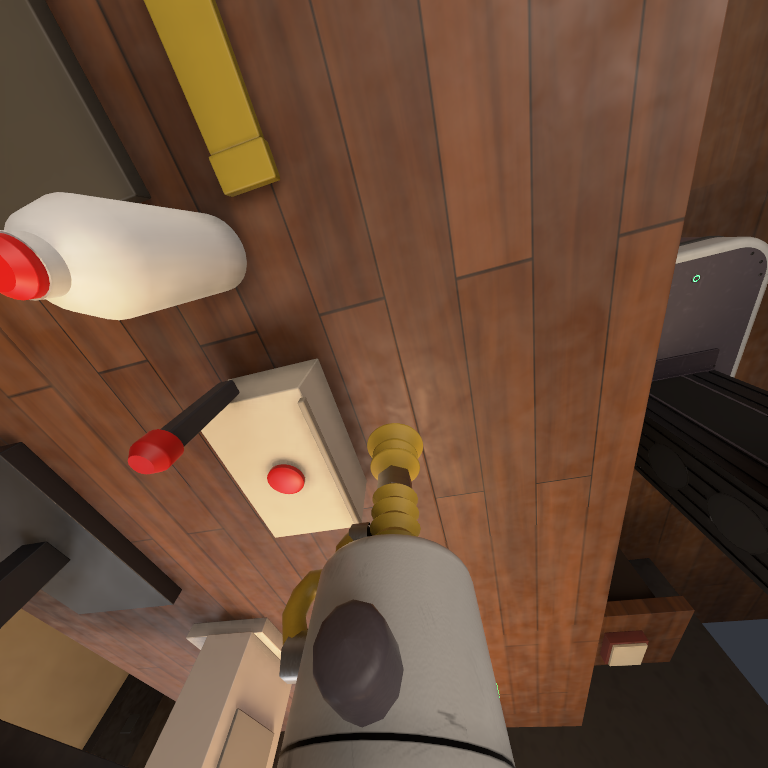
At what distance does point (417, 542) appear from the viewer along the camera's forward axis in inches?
2.47

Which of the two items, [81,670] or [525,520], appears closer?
[525,520]

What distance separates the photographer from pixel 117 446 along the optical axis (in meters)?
0.43

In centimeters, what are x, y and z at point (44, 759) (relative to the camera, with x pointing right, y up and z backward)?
(-54.3, -60.1, -43.5)

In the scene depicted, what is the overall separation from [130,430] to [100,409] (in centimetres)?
4.7

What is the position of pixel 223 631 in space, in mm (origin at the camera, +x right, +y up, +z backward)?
(-391, -603, -663)

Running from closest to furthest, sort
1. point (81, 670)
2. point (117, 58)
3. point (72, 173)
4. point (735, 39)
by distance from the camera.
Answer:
point (117, 58)
point (72, 173)
point (735, 39)
point (81, 670)

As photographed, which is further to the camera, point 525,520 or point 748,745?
point 748,745

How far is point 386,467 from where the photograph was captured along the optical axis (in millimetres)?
106

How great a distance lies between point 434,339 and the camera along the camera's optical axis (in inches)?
12.88

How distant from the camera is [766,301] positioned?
0.98m

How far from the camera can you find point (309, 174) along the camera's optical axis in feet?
0.84

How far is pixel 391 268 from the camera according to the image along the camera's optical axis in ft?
0.96

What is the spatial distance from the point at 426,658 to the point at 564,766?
2.04 m

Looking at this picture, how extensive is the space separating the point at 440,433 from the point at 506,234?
0.834 ft

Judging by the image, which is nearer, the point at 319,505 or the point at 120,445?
the point at 319,505

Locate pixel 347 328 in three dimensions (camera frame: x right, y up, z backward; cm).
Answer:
(-4.4, 6.6, -32.5)

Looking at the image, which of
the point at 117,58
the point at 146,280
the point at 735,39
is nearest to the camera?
the point at 146,280

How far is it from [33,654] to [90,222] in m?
2.68

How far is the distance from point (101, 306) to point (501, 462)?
1.511 feet

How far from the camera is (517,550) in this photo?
50.8 centimetres

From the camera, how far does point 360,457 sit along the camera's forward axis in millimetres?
418

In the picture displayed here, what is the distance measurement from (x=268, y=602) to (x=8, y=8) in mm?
898
